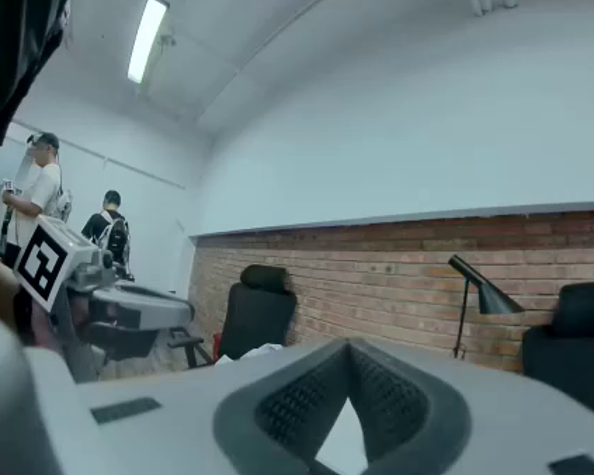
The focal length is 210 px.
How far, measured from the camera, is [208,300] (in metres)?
2.458

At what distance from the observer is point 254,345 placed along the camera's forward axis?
1.275m

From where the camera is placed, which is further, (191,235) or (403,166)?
(191,235)

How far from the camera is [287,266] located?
4.998 ft

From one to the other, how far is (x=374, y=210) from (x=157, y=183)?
11.005ft

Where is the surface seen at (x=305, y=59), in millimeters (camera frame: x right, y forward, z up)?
(3, 1875, 1888)

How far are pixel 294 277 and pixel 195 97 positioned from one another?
120.16 inches

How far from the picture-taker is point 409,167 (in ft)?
2.769

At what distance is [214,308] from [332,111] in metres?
2.238

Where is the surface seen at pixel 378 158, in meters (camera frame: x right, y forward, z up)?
(0.407, 0.988, 0.413)

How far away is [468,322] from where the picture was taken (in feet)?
2.057

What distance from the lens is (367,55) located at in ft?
4.238

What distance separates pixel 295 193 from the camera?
1426 millimetres

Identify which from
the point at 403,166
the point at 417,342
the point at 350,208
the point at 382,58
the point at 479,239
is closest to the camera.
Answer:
the point at 479,239

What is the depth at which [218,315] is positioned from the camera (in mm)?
2185

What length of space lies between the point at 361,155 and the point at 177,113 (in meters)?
3.530

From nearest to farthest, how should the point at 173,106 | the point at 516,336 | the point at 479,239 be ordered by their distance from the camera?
the point at 516,336
the point at 479,239
the point at 173,106

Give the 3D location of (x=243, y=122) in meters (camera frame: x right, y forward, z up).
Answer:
(-0.805, 2.827, 1.601)

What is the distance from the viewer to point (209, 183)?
3109 mm

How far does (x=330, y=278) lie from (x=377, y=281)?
0.977 ft

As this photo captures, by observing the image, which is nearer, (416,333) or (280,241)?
(416,333)

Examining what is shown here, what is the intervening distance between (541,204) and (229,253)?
8.019 feet

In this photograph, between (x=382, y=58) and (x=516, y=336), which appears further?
(x=382, y=58)
